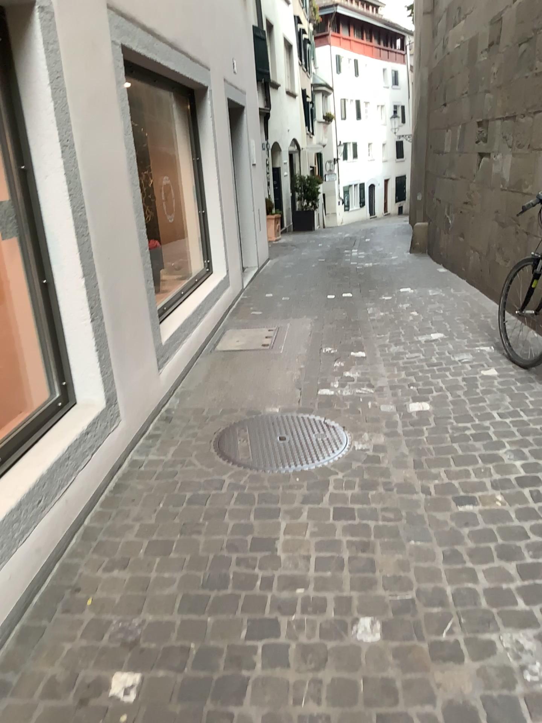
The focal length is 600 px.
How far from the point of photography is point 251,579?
7.12ft

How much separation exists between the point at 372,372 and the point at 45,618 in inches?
104

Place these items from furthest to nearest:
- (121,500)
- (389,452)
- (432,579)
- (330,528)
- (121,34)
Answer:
(121,34), (389,452), (121,500), (330,528), (432,579)

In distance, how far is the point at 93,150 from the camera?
2.86 meters

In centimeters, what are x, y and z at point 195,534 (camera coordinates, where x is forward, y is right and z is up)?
(244, -31, -71)

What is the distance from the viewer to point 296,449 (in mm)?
3104

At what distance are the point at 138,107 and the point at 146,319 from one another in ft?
5.96

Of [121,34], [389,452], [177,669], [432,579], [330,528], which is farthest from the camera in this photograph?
[121,34]

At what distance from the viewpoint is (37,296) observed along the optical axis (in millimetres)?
2699

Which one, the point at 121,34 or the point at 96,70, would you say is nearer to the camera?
the point at 96,70

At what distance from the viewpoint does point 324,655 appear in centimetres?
182

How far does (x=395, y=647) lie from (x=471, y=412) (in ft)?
5.83

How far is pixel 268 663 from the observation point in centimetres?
181

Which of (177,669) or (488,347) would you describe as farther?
(488,347)

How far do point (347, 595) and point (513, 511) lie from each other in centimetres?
82

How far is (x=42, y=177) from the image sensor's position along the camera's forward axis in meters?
2.52

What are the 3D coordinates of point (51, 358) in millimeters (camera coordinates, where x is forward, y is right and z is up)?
(2762, -1016, 3)

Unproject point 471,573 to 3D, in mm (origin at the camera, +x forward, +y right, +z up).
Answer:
(2109, 699, -749)

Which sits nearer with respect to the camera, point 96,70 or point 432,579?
point 432,579

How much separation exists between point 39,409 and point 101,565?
812mm

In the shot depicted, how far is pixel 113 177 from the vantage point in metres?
3.00

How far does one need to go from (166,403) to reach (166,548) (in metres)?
1.47

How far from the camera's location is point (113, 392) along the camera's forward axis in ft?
9.72
